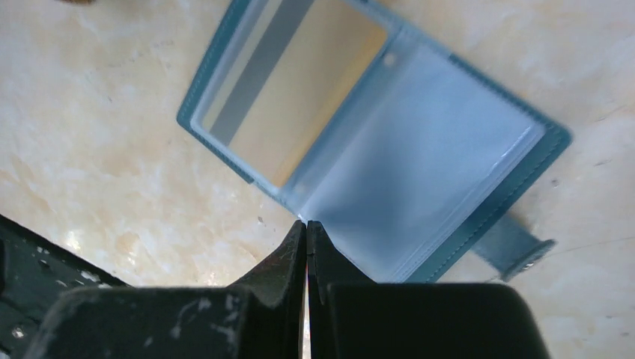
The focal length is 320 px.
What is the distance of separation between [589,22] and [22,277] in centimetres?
38.2

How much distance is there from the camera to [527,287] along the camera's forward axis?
14.4 cm

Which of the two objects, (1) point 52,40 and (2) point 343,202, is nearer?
(2) point 343,202

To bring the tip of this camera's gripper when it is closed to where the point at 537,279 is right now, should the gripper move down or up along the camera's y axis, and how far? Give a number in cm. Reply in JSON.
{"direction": "down", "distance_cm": 2.3}

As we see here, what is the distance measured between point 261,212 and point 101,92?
0.124 metres

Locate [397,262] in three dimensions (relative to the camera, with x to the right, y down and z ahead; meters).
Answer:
(0.038, 0.038, 0.151)

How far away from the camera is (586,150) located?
12.7 cm

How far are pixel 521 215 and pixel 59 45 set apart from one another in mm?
272

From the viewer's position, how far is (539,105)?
129 mm

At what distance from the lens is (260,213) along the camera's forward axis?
17.8cm

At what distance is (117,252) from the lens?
0.714 ft

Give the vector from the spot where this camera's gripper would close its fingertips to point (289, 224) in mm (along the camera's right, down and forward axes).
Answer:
(-11, 3, 24)

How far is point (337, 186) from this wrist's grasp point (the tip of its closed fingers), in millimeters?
23

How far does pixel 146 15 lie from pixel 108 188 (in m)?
0.110

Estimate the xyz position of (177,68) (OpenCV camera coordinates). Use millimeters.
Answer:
(-77, -62, 176)

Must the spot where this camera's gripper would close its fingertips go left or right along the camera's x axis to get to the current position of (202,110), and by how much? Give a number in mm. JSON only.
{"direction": "left", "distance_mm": 58}

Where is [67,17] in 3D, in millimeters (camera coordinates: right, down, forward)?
(-149, -98, 191)

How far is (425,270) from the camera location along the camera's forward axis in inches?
5.92

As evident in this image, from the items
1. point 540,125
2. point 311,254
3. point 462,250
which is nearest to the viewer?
point 311,254

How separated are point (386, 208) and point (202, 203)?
106mm

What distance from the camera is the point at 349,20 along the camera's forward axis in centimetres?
14.2

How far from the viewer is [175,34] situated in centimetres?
17.2

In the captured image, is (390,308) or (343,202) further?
(343,202)

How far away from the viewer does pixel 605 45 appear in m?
0.119

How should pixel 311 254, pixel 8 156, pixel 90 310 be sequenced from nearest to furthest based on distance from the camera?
pixel 90 310 → pixel 311 254 → pixel 8 156

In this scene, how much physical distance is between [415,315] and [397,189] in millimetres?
115
